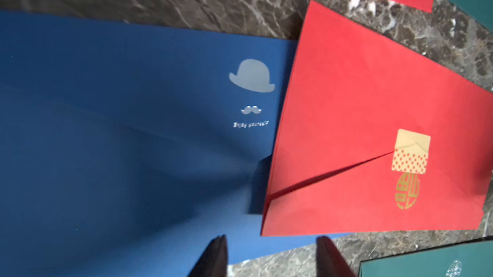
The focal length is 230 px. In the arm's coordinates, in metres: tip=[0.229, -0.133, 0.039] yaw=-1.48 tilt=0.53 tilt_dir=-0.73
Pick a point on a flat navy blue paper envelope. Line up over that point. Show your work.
Flat navy blue paper envelope: pixel (86, 130)
Going straight down, the gripper lands at: (245, 213)
Error right in the picture ≈ -0.065 m
Error up in the picture ≈ 0.045 m
Picture right, in the arm's axes = (cos(yaw), sin(yaw)) = (cos(-1.48), sin(-1.48)) = (0.091, -0.996)
Picture up, in the arm's axes = (-sin(yaw), cos(yaw)) = (0.996, 0.091)
Move = error right × picture right + error up × picture up = -0.065 × (0.091, -0.996) + 0.045 × (0.996, 0.091) = (0.039, 0.069) m
New position = tip + move = (0.229, -0.133) + (0.039, 0.069) = (0.268, -0.064) m
Distance to move = √(0.039² + 0.069²) = 0.079 m
Lined up already (within 0.02 m)? 0.079 ≥ 0.02, so no
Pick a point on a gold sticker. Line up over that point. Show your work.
Gold sticker: pixel (412, 152)
Going straight down, the gripper lands at: (245, 213)
Error right in the picture ≈ 0.119 m
Error up in the picture ≈ 0.019 m
Picture right, in the arm's axes = (cos(yaw), sin(yaw)) = (cos(-1.48), sin(-1.48)) = (0.091, -0.996)
Picture up, in the arm's axes = (-sin(yaw), cos(yaw)) = (0.996, 0.091)
Move = error right × picture right + error up × picture up = 0.119 × (0.091, -0.996) + 0.019 × (0.996, 0.091) = (0.030, -0.117) m
New position = tip + move = (0.229, -0.133) + (0.030, -0.117) = (0.259, -0.250) m
Distance to move = √(0.030² + (-0.117)²) = 0.121 m
Lined up already (within 0.02 m)? 0.121 ≥ 0.02, so no
